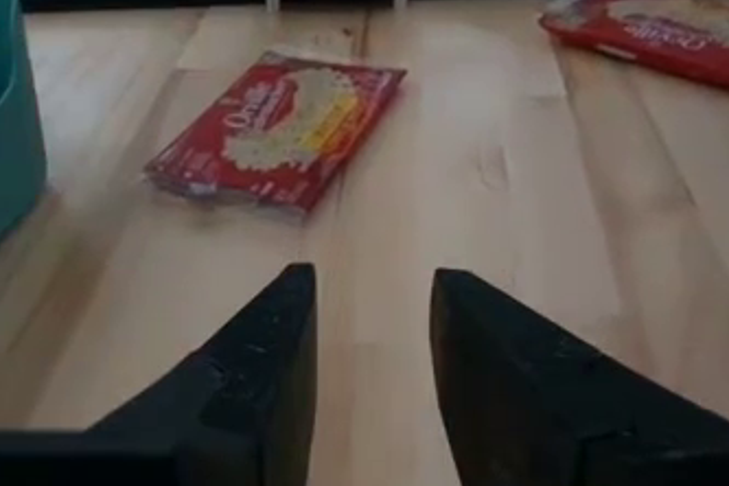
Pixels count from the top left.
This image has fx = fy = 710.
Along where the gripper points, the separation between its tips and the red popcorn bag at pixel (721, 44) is 0.364 m.
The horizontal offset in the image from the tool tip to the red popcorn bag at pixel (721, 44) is 0.248 m to the right.
